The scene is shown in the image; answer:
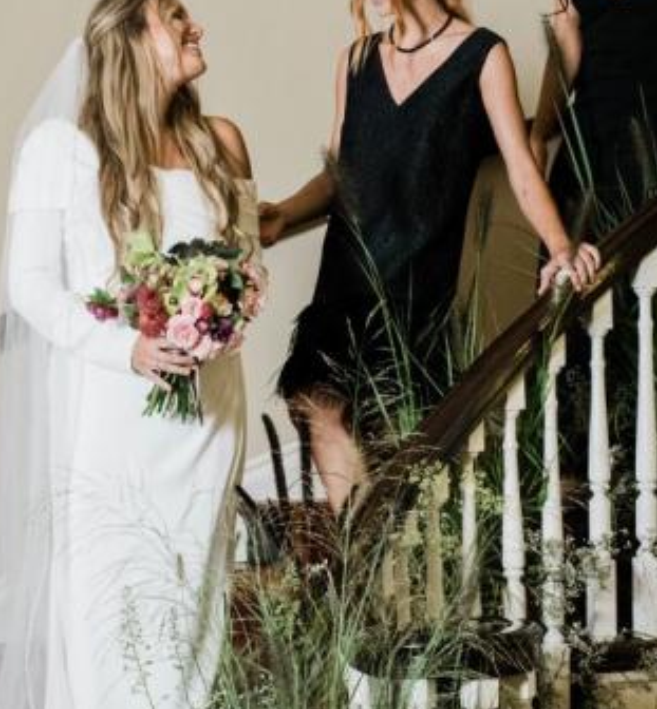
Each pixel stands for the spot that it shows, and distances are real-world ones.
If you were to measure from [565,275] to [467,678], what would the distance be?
0.99 m

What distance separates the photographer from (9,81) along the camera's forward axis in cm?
603

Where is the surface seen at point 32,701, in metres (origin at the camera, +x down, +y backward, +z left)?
(0.66, -4.10, 0.56)

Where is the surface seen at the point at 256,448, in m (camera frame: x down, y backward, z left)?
(0.27, -6.21, 0.21)

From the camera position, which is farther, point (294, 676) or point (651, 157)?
point (651, 157)

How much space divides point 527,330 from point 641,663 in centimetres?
73

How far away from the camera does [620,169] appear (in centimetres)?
496

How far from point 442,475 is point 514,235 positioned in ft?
8.16

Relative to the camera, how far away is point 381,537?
149 inches

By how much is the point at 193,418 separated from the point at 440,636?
2.20ft

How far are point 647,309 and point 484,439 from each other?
1.46ft

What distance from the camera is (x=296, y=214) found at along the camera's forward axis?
5113mm

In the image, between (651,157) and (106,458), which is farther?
(651,157)

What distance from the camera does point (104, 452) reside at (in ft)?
13.2

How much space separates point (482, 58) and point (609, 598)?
3.98 feet

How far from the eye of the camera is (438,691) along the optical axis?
12.0 ft

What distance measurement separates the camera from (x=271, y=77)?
6.43 meters

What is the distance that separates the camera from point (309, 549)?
4423 millimetres

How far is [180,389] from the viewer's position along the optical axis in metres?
3.94

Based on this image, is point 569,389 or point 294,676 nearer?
point 294,676

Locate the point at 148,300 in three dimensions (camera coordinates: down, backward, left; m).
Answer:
(-0.09, -3.81, 0.31)
